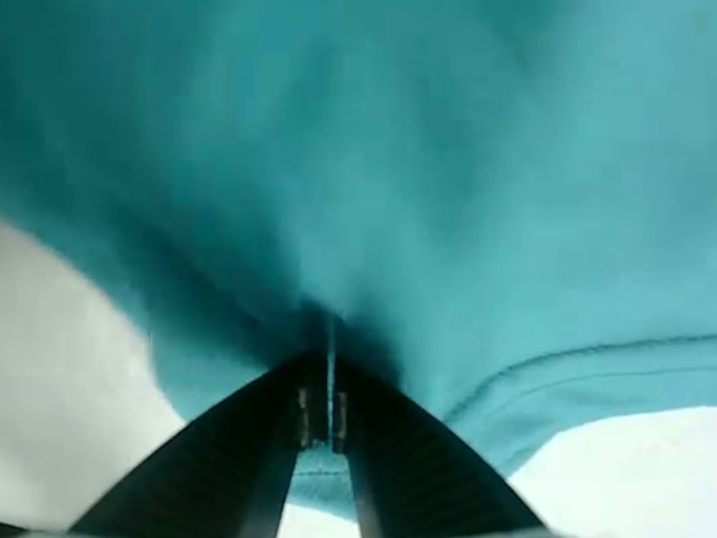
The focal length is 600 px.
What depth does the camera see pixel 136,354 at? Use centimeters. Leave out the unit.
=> 16.9
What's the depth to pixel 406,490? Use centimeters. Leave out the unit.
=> 9.1
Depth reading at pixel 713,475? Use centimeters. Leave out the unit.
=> 16.1
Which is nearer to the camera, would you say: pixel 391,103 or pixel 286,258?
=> pixel 391,103
